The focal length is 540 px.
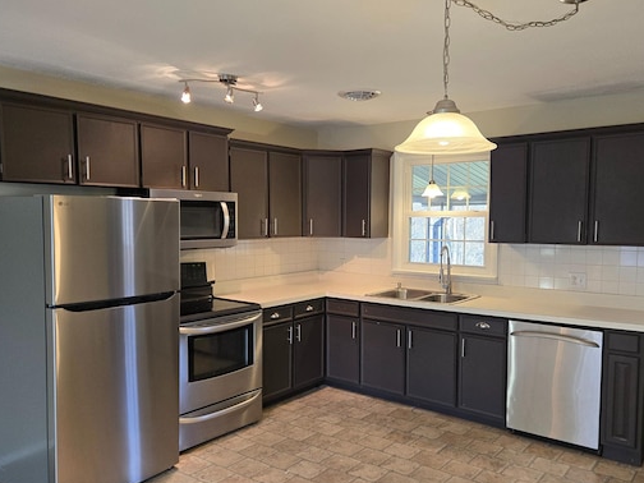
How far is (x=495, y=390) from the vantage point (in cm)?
382

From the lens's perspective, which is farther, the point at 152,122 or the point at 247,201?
the point at 247,201

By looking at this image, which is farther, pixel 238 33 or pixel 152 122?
pixel 152 122

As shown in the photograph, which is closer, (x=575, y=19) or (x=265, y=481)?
(x=575, y=19)

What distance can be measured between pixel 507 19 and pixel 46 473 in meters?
3.19

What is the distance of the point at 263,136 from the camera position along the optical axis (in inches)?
199

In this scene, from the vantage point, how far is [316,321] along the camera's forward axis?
4.69 metres

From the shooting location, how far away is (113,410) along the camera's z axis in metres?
2.97

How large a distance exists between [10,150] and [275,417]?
254 cm

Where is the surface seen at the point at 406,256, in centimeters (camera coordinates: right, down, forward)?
(81, 14, 505)

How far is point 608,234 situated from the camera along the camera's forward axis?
11.7 ft

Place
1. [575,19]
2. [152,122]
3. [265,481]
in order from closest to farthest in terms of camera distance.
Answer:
[575,19] → [265,481] → [152,122]

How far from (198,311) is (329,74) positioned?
1810 millimetres

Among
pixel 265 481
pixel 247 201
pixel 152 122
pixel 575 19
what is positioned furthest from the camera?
pixel 247 201

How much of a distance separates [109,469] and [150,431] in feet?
0.94

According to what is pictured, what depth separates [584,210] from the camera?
12.1 ft

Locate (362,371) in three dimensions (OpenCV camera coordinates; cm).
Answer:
(35, 112, 457)

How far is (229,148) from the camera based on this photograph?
4366 mm

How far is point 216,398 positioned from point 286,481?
833 millimetres

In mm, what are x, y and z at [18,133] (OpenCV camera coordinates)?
(-1688, -598, 3121)

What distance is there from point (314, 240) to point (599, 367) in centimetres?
306

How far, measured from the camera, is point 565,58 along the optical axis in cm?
301

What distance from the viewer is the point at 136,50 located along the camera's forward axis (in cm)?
302
